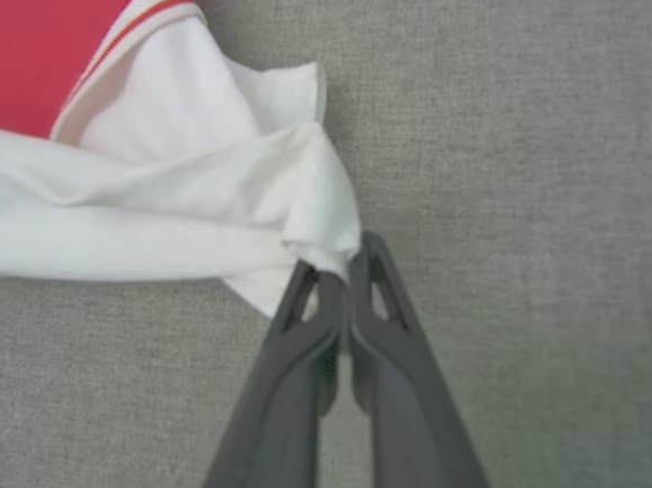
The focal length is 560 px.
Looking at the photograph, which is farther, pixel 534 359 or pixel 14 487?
pixel 14 487

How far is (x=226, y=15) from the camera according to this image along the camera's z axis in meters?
0.192

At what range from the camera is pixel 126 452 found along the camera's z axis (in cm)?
16.7

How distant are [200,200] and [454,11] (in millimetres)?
100

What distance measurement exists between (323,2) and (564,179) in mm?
99

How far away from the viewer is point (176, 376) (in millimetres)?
168

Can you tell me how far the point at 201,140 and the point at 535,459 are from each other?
0.416 feet

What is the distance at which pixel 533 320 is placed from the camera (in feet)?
0.485

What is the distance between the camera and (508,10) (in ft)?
0.553

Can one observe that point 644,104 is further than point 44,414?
No

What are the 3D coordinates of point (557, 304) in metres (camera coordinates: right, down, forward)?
(0.062, 0.016, 0.147)

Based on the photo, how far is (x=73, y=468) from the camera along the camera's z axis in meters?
0.170

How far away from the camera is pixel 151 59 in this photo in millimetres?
172

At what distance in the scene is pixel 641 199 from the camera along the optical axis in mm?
147

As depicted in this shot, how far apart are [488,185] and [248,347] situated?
0.084 m

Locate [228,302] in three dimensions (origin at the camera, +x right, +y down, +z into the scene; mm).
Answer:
(-29, 18, 169)

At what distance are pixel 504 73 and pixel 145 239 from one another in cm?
11.7

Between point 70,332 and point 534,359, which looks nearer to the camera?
point 534,359

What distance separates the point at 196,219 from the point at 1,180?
0.222 ft

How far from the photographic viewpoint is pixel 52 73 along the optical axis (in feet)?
0.652

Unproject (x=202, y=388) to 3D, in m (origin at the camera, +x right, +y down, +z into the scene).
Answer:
(-0.036, 0.043, 0.165)
